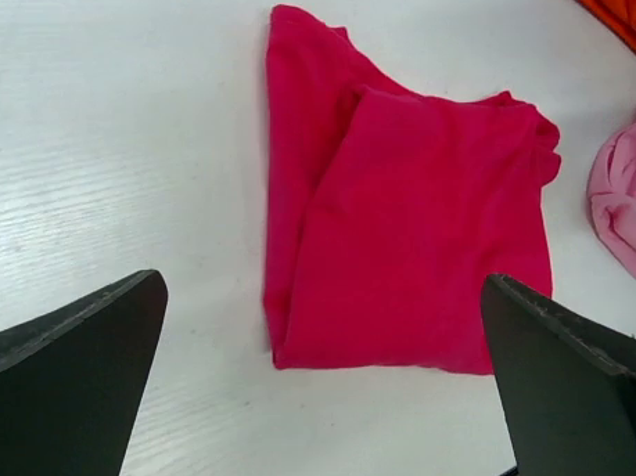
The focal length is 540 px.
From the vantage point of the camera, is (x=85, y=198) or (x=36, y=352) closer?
(x=36, y=352)

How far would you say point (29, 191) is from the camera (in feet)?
0.955

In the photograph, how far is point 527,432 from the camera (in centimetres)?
11.5

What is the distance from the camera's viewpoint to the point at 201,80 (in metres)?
0.333

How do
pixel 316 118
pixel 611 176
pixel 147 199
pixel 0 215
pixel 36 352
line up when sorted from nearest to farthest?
pixel 36 352 < pixel 0 215 < pixel 147 199 < pixel 316 118 < pixel 611 176

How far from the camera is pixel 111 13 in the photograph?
31.5cm

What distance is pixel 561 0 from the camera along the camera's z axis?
1.542 feet

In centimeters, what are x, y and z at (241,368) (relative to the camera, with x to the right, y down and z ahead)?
(-4.5, 7.8, 32.7)

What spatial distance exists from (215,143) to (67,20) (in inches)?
4.16

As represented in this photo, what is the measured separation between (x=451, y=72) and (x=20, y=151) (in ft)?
0.979

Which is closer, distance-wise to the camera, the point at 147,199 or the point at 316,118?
the point at 147,199

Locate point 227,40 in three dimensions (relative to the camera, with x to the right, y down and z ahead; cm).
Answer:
(-5.7, -12.5, 34.2)

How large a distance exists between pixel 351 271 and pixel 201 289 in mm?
89

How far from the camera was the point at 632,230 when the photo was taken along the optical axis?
0.446m

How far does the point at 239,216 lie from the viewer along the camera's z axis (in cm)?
33.5

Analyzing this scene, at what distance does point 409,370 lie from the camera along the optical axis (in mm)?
373

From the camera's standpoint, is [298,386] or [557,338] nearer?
[557,338]

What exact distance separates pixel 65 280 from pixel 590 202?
0.409 metres

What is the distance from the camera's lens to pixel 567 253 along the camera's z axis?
17.40 inches

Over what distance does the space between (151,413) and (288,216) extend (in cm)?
13.5

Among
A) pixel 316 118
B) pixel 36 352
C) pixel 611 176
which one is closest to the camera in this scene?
pixel 36 352

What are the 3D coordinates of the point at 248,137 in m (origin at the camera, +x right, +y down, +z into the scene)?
(-0.043, -0.063, 0.342)

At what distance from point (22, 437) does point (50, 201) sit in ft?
0.769
